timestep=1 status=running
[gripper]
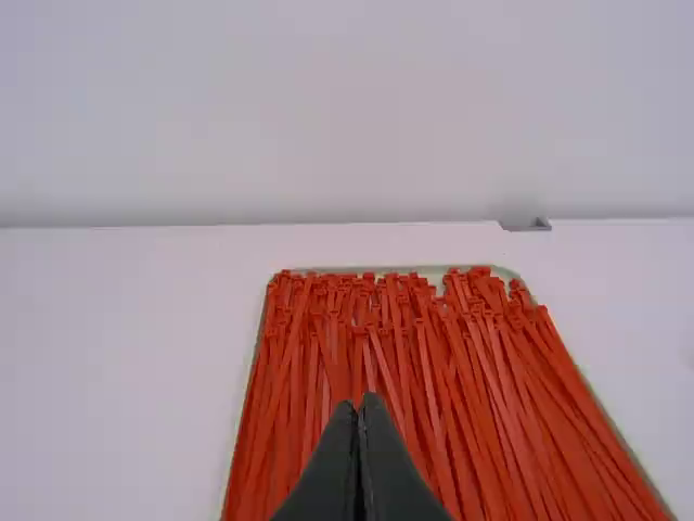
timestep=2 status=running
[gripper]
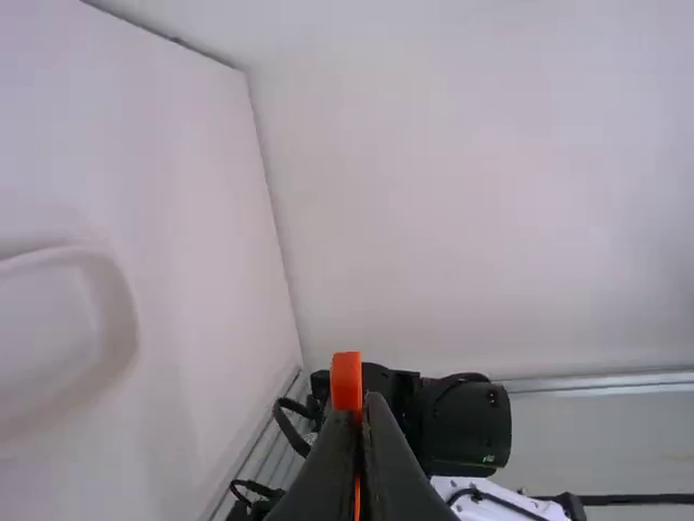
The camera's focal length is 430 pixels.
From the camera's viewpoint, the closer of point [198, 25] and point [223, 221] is point [198, 25].
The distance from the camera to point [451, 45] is 80.7 cm.
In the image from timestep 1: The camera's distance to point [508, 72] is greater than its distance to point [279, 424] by 21.0 cm.
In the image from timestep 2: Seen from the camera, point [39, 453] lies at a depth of 37.0 cm.
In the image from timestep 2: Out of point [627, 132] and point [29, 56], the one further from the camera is point [627, 132].
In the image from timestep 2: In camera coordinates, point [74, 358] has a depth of 41.3 cm.
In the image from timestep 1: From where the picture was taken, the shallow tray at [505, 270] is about 45.4 cm away.
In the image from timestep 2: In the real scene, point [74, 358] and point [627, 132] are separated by 94.3 cm, point to point.
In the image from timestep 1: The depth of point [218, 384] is 32.8 cm.
